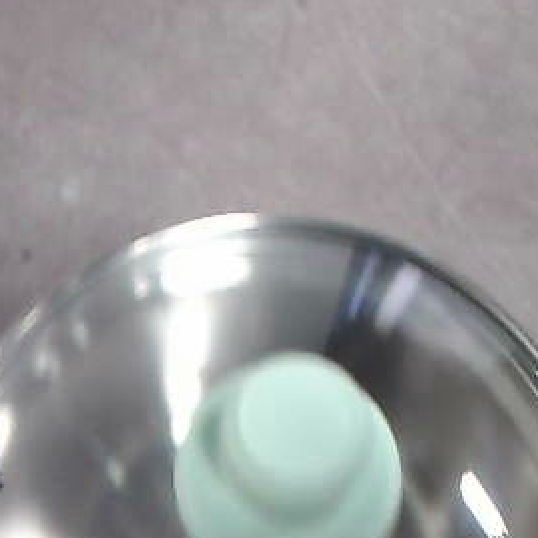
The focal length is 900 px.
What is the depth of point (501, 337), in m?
0.247
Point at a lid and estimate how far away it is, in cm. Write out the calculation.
Location: (269, 479)
Edges: (174, 474), (401, 474)
Size in the image = 401 - 174 = 227 px
Actual size ≈ 5.0 cm
Distance from the camera = focal length * actual size / size in the image = 900 * 5.0 / 227 = 19.8 cm
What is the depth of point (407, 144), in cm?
48.0
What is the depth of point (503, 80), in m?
0.517
